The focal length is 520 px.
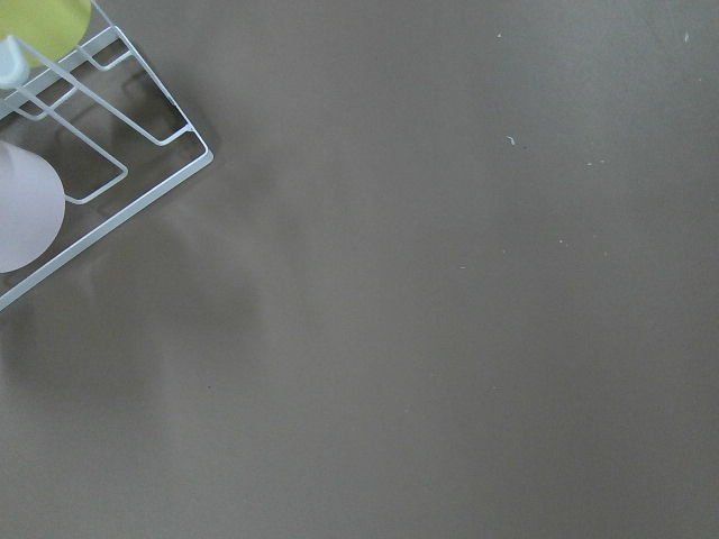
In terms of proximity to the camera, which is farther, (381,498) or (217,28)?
(217,28)

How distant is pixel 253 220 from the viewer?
0.39 m

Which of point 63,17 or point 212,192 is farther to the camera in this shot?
point 212,192

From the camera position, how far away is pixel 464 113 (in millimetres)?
395

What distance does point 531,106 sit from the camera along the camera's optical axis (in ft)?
1.29

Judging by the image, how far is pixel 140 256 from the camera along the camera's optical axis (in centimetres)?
38.5

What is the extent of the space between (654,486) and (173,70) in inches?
18.18

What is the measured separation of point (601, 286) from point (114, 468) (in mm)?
367

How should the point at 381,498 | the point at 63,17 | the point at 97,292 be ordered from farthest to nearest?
the point at 97,292
the point at 381,498
the point at 63,17

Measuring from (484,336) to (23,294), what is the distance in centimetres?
33.8

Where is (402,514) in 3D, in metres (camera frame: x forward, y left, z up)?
(0.356, -0.029, -0.165)

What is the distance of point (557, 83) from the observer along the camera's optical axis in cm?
39.7

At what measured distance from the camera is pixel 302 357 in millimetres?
372

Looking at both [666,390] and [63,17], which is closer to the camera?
[63,17]

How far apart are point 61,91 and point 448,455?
39.6 cm

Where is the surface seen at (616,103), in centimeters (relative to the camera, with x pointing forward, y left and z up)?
(39.4, -19.3, 12.7)

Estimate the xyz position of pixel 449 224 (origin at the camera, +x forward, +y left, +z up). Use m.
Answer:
(0.383, -0.066, 0.036)

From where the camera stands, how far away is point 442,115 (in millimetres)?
395

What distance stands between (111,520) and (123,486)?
0.92 inches

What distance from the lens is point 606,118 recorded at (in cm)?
39.2

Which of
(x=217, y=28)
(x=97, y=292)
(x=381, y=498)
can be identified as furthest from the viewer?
(x=217, y=28)

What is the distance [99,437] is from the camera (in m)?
0.37

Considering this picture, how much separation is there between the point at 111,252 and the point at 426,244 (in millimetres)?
232
